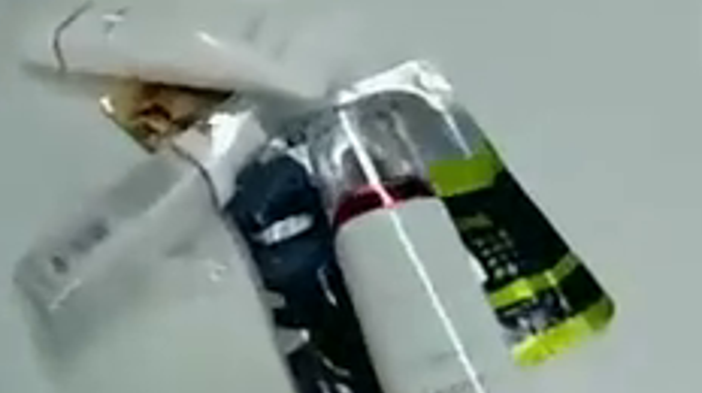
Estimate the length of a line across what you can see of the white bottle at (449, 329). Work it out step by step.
Physical size ≈ 3.8 cm
Opposite edges: (374, 360), (492, 313)
Size in the image = √((492 - 374)² + (360 - 313)²) = 127 px
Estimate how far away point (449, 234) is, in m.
0.205
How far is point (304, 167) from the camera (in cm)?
26.7
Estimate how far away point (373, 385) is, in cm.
20.8
